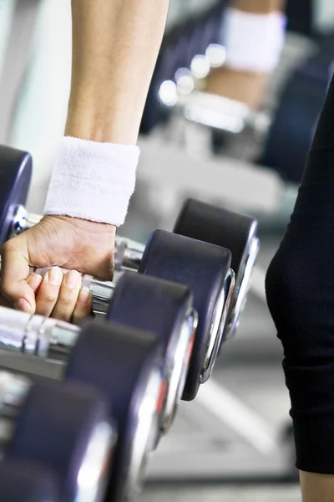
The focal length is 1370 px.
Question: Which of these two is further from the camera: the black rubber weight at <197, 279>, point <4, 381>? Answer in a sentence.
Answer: I think the black rubber weight at <197, 279>.

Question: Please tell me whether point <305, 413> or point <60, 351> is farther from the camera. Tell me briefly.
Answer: Point <305, 413>.

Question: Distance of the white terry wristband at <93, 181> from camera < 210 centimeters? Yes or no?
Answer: yes

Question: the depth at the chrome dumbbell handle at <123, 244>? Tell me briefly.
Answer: Estimated at 124.1 centimeters.

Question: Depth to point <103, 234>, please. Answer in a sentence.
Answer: Point <103, 234> sits about 120.9 centimeters away.

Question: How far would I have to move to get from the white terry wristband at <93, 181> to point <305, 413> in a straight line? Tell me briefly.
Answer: Just about 27.2 centimeters.

